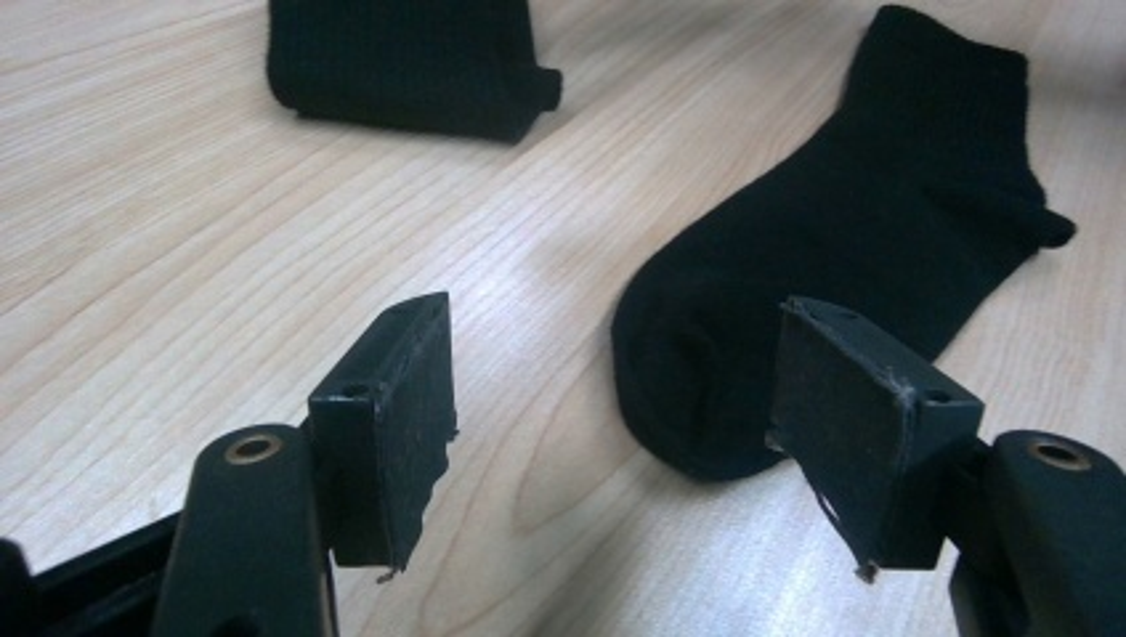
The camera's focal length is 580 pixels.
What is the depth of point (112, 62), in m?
0.195
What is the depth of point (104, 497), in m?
0.116
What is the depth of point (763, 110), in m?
0.225
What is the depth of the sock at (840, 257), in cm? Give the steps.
Actual span: about 7.6 cm
Edge pixels: (758, 182), (939, 349)
Apparent span = sqrt((939 - 758)^2 + (349 - 182)^2) = 246 px
Distance = focal length * actual span / apparent span = 580 * 7.6 / 246 = 17.9 cm
